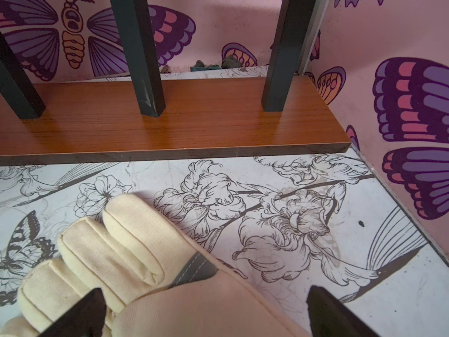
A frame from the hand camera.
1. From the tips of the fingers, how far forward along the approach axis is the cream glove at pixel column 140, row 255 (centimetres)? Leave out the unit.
6.0
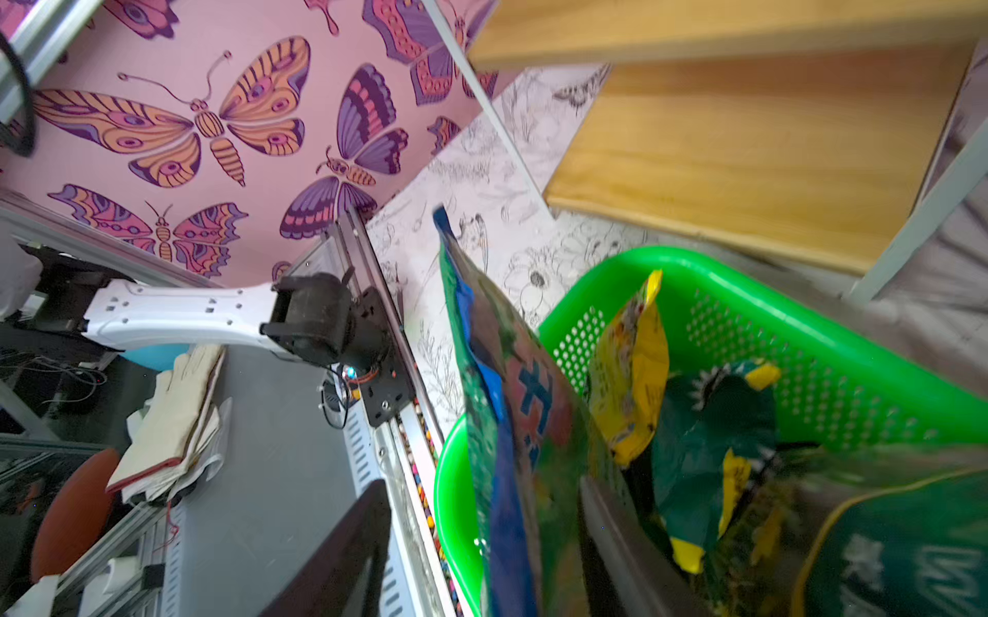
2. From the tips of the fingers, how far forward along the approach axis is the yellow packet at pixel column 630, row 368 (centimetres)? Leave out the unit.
10.5
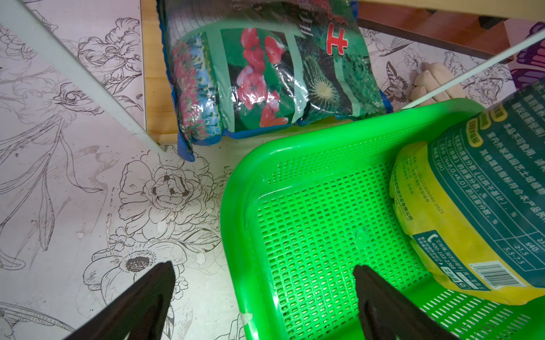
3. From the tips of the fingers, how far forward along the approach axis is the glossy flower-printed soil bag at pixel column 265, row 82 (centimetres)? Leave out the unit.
12.1
